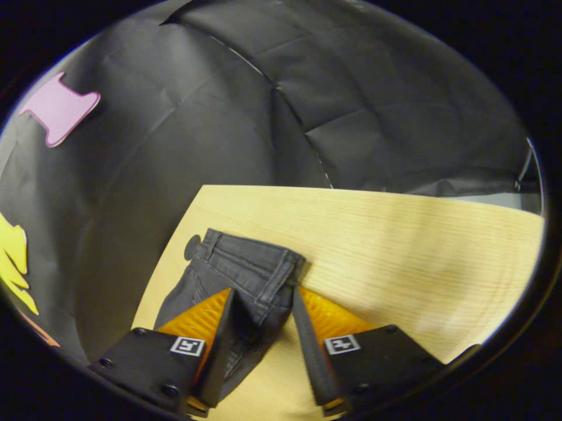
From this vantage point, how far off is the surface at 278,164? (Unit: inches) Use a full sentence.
The surface at 278,164 appears at a camera distance of 21.0 inches.
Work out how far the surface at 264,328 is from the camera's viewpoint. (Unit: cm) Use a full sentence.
The surface at 264,328 lies at roughly 12.0 centimeters from the camera.
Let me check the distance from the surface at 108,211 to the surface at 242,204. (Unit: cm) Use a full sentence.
A string stretched from the surface at 108,211 to the surface at 242,204 would measure 30.1 centimeters.
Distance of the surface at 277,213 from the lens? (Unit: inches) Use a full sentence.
The surface at 277,213 appears at a camera distance of 8.8 inches.
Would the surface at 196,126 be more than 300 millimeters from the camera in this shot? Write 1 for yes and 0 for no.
1
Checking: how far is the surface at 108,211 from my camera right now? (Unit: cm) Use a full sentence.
Measured from the camera, the surface at 108,211 is 26.7 centimeters away.
